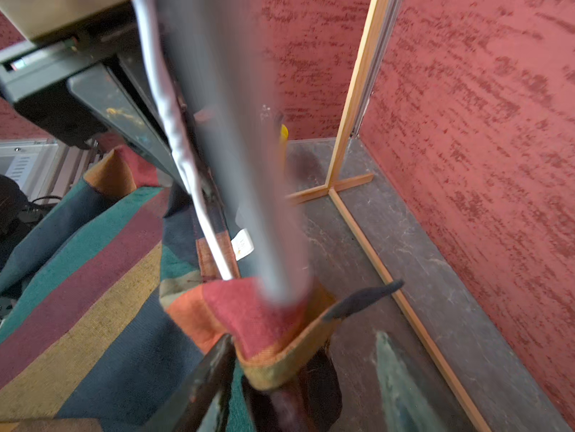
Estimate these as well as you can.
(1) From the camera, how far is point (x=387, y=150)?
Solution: About 67.1 cm from the camera.
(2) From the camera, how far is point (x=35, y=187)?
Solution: About 52.0 cm from the camera.
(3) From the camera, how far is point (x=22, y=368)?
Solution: About 15.7 cm from the camera.
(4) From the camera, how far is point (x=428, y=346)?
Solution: About 39.3 cm from the camera.
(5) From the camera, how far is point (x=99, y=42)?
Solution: About 12.7 cm from the camera.
